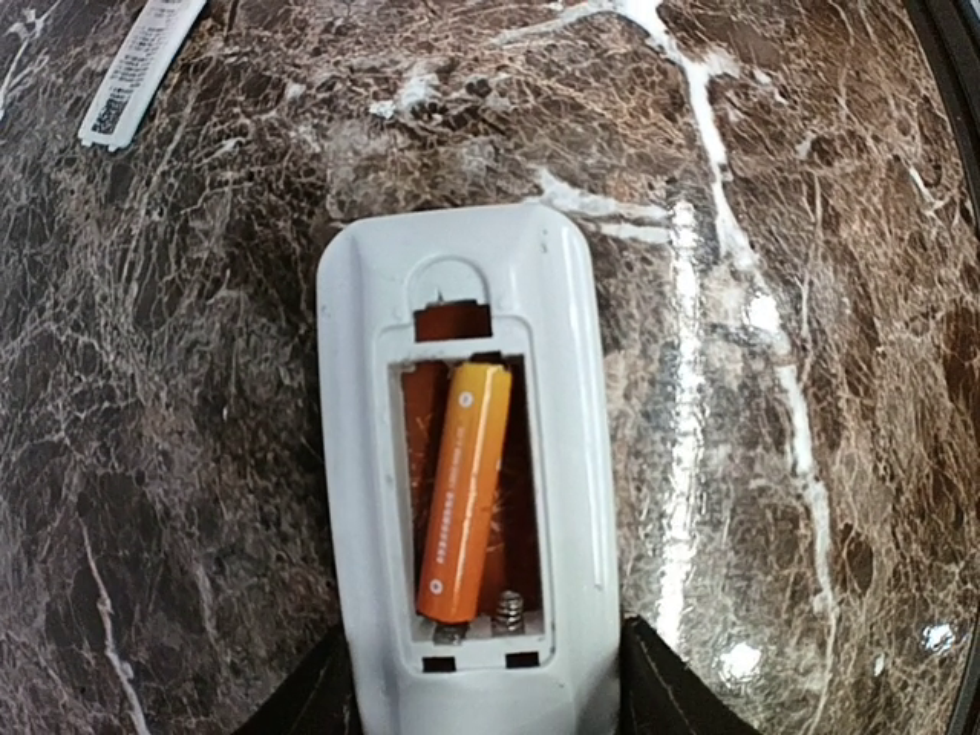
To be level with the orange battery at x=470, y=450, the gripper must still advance 0.3 in.
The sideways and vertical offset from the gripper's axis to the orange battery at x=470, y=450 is 0.1 in to the left and 1.7 in up.
